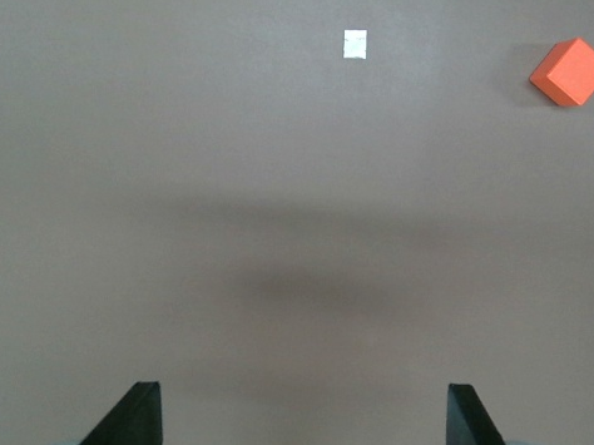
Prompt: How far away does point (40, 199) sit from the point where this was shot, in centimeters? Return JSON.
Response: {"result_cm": 58.0}

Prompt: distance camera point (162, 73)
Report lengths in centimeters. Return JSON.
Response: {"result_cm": 53.9}

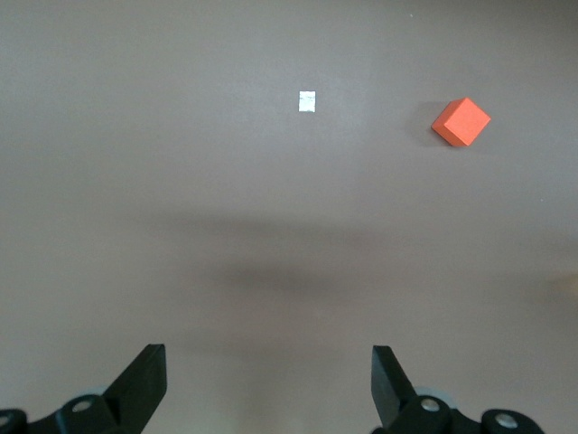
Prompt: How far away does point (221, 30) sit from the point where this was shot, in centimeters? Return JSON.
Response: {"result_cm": 50.9}

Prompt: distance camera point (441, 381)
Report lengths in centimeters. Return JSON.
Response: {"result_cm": 62.9}

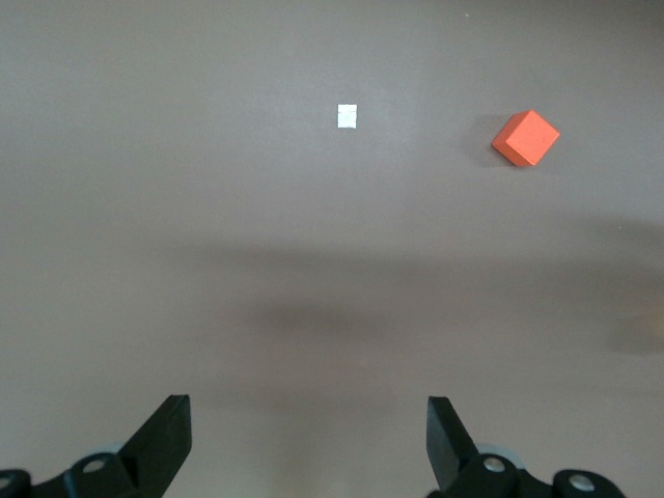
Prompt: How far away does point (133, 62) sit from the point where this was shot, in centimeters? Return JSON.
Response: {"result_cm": 50.9}

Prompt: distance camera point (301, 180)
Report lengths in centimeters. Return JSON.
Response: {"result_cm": 54.2}

